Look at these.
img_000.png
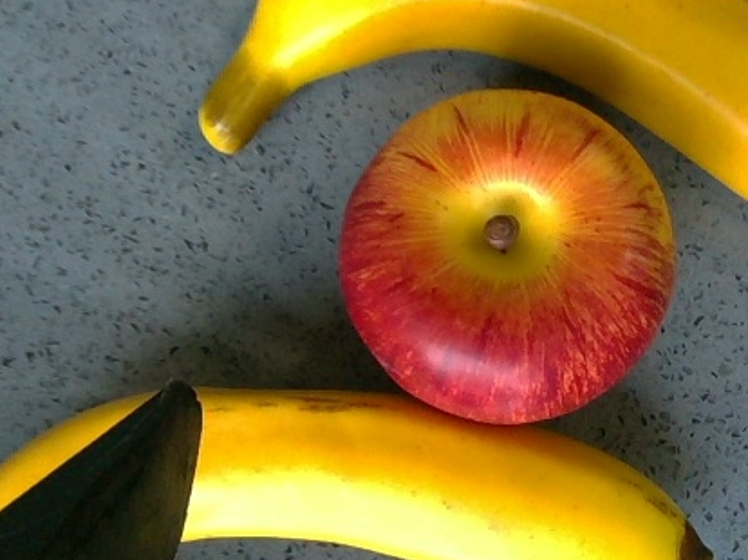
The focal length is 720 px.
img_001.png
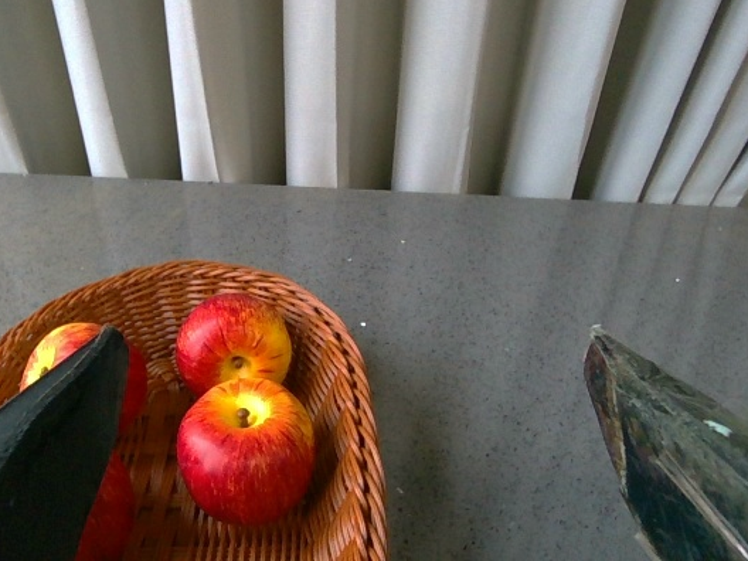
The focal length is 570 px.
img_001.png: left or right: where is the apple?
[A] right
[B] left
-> [B] left
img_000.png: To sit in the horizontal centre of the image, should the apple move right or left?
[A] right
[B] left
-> [B] left
